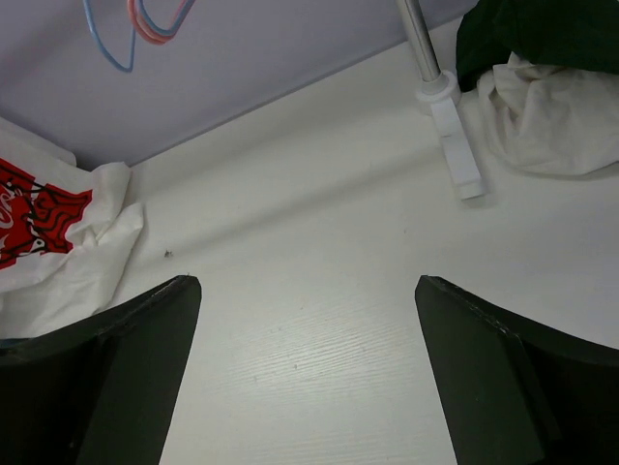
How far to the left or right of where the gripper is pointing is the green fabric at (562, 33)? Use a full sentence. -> Centering the tool tip on the green fabric calls for a sideways translation of 0.245 meters right.
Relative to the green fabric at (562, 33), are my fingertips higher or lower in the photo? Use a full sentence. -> The fingertips are lower in the photo.
